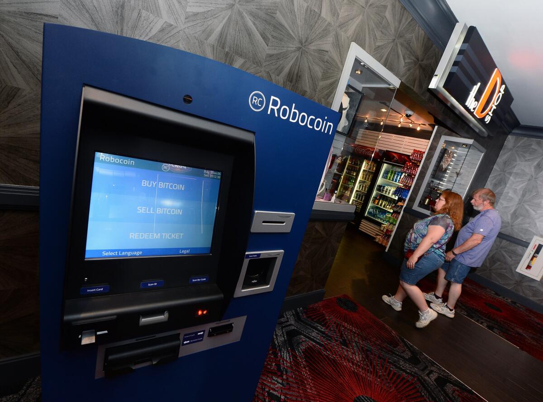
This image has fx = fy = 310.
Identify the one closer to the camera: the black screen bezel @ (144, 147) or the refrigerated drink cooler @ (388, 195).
the black screen bezel

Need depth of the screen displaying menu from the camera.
0.865 m

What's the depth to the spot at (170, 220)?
0.891 m

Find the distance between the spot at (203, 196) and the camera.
0.910 m

